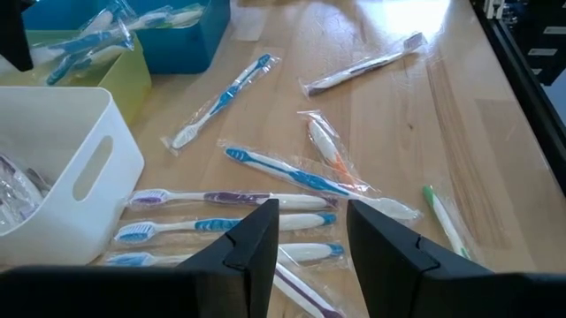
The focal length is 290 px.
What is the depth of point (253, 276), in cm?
6.3
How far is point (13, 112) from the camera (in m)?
0.273
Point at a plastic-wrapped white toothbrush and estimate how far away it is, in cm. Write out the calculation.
Position in the image: (150, 198)
Opposite edges: (129, 199), (336, 200)
Size in pixels = √((336 − 129)² + (200 − 199)²) = 207 px
Actual size ≈ 18.6 cm
Depth = focal length × actual size / size in pixels = 290 × 18.6 / 207 = 26.1 cm
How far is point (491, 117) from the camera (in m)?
0.311
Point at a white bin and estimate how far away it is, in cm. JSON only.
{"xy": [64, 128], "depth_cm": 28.1}
